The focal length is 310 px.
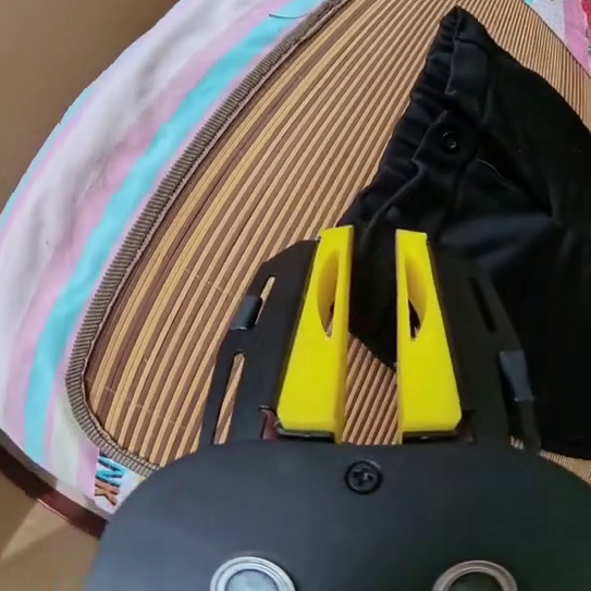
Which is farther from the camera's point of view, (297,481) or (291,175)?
(291,175)

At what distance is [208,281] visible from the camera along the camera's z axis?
0.726 feet

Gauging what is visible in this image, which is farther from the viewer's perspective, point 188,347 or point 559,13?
point 559,13

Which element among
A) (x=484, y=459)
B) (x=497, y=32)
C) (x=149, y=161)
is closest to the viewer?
(x=484, y=459)

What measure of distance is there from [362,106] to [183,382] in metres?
0.27

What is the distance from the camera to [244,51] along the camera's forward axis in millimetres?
208

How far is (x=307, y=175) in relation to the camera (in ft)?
0.76

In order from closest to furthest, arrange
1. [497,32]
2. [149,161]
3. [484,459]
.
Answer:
[484,459], [149,161], [497,32]

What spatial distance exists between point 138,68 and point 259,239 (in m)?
0.17

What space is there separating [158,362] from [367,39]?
0.35 m

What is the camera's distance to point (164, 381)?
0.22 meters

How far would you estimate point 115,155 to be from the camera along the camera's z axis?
196 millimetres

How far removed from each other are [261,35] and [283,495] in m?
0.30

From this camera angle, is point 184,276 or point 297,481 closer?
point 297,481

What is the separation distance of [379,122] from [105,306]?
0.27 metres

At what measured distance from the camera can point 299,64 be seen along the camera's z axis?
0.729 feet

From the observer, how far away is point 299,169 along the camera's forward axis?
231 millimetres

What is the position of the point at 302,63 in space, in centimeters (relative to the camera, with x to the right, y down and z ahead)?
(-0.5, -20.0, 22.3)

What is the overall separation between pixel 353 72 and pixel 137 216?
225mm

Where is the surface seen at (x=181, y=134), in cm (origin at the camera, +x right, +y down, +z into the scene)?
(-9.1, -11.3, 20.5)

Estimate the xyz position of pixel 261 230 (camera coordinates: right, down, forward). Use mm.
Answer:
(-26, -47, 227)

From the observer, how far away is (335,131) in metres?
0.23

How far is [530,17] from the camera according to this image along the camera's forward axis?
29.1cm
